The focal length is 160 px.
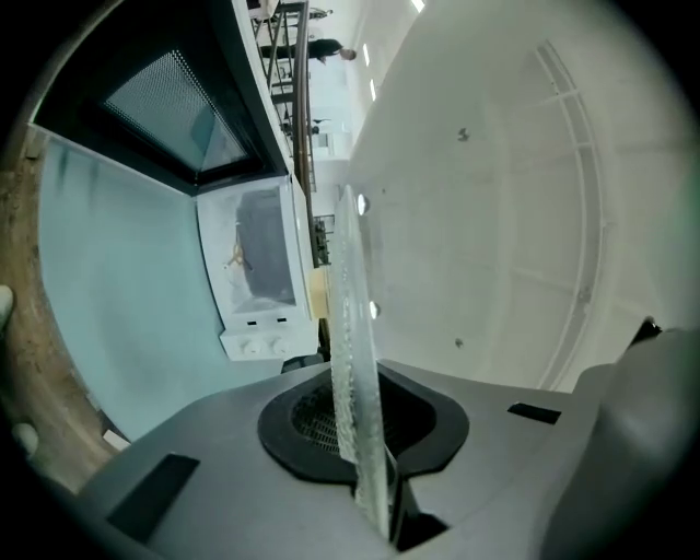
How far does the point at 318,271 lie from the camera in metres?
0.482

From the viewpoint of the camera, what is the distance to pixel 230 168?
22.9cm

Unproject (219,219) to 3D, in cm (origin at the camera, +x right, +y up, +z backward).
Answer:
(-34.0, 15.2, -34.3)

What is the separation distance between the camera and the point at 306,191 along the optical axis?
829 millimetres

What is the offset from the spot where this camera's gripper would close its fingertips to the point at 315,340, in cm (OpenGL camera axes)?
(-10.4, -10.9, -30.1)

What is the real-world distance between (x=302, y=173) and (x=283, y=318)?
798 millimetres

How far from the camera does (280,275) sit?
1.992 feet

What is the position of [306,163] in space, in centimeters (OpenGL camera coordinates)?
(-25.4, 64.4, -79.7)

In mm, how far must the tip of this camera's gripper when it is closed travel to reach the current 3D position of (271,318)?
342

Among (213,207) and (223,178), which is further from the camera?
(213,207)

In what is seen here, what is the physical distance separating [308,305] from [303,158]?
843mm

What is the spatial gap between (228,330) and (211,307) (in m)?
0.072

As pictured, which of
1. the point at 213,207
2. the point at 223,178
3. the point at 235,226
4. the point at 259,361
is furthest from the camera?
the point at 259,361

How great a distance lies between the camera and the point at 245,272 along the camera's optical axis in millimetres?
489

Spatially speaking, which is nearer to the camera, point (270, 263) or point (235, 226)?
point (235, 226)

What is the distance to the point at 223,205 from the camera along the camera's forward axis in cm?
34.9

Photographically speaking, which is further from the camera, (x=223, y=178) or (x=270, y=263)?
(x=270, y=263)

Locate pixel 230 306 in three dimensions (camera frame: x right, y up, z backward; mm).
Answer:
(-311, -72, -363)

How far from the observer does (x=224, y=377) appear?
329 millimetres

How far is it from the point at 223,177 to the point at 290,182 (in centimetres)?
13.7

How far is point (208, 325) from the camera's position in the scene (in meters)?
0.316

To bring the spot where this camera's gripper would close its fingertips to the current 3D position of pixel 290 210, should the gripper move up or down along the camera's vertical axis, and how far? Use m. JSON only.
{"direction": "up", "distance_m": 0.200}

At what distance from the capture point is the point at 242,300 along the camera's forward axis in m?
0.435

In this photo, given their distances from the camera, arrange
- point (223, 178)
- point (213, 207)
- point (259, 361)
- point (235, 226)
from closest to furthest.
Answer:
point (223, 178) → point (213, 207) → point (235, 226) → point (259, 361)

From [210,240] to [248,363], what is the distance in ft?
1.324

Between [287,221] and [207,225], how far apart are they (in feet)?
0.648
